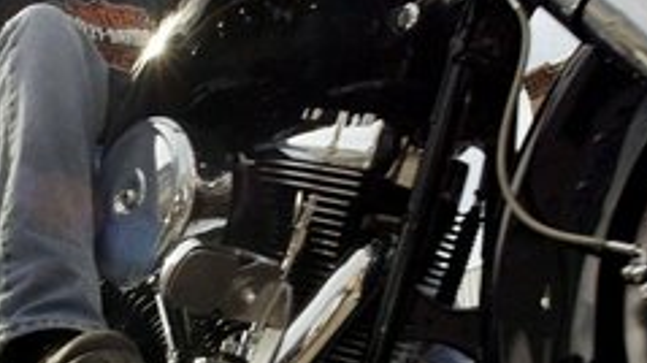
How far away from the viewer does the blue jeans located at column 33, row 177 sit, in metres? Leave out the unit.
2.083
